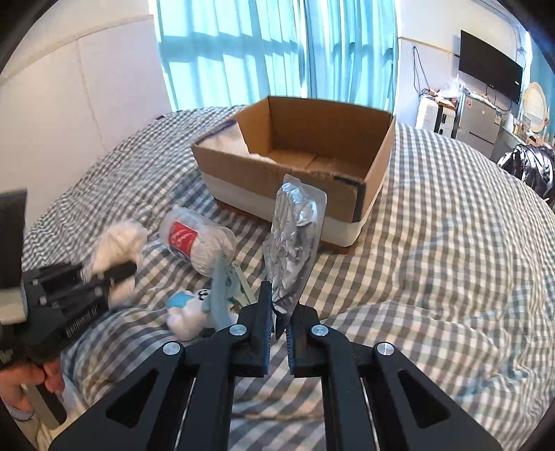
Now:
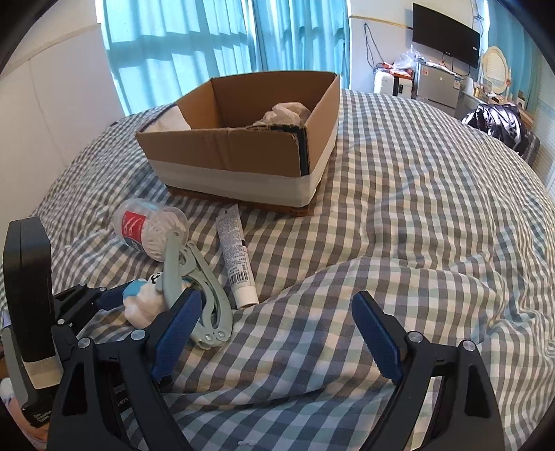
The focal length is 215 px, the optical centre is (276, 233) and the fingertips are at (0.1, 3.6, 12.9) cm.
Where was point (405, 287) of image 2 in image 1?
[422, 336]
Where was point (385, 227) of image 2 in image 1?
[415, 275]
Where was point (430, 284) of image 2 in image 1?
[443, 336]
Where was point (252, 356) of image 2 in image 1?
[284, 377]
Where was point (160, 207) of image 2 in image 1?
[210, 223]
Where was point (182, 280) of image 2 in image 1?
[228, 302]
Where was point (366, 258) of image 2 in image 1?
[393, 304]
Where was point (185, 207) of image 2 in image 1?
[232, 224]
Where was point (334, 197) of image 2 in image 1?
[375, 239]
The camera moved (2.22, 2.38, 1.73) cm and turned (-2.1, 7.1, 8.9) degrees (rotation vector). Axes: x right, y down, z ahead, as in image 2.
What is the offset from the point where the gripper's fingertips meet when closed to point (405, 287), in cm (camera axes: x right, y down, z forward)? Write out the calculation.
Match in image 1: (422, 336)
Lens distortion: too large to triangulate
Estimated depth ~ 14.4 cm
Right of the camera ~ 10.2 cm
Down from the camera ~ 4.3 cm
Offset = (right, down, depth) - fingertips = (10.2, 4.3, 14.4) - (0.1, 3.6, 12.9) = (10.1, 0.7, 1.5) cm
Between the fingers? no
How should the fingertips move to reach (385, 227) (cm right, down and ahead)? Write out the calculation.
Match in image 1: (415, 275)
Lens distortion: too large to triangulate
Estimated depth ~ 20.3 cm
Right of the camera ~ 11.3 cm
Down from the camera ~ -0.6 cm
Offset = (right, down, depth) - fingertips = (11.3, -0.6, 20.3) - (0.1, 3.6, 12.9) = (11.2, -4.2, 7.4) cm
Between the fingers? no
